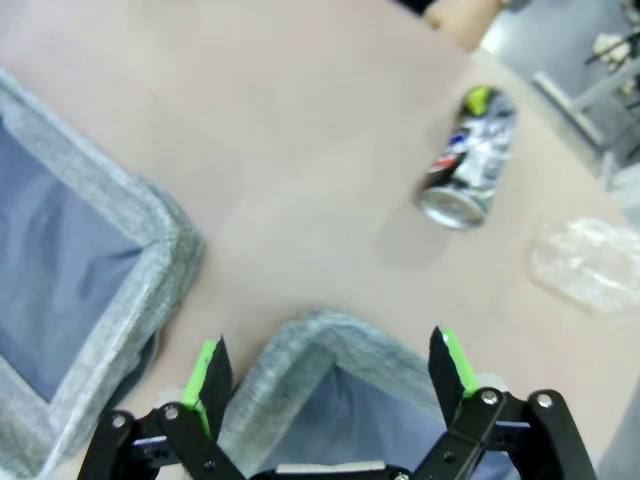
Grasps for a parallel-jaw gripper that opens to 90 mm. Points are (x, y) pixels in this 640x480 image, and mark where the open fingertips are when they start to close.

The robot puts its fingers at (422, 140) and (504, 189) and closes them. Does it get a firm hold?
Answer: Yes

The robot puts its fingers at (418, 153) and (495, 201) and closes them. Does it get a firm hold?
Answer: Yes

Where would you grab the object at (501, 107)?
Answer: [[428, 138], [505, 173]]

